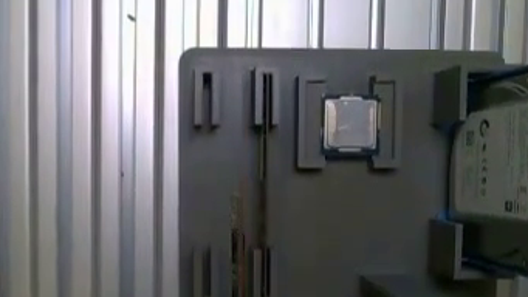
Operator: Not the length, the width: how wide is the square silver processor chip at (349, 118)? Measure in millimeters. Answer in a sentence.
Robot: The square silver processor chip at (349, 118) is roughly 33 mm across.
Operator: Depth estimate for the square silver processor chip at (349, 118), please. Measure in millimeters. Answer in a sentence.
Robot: Relative to the camera, the square silver processor chip at (349, 118) sits at a depth of 373 mm.
